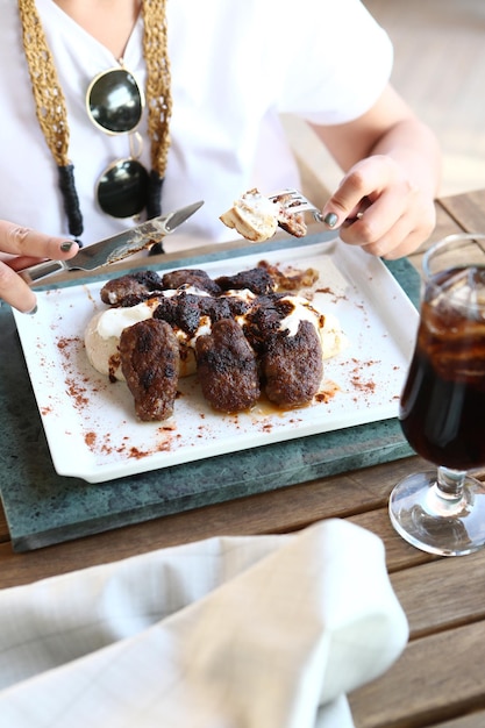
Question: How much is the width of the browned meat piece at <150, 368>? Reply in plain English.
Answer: Maybe 1.6 inches.

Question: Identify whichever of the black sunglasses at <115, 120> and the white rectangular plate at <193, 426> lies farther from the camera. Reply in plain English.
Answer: That would be the black sunglasses.

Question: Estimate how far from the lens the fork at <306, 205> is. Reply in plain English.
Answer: Its depth is about 41.8 inches.

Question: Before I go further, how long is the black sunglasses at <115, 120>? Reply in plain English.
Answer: It's 5.0 inches long.

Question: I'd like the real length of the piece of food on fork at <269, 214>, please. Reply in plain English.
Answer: I'd guess 3.0 inches.

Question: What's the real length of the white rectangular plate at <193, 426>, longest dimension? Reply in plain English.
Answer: Around 11.2 inches, longest side.

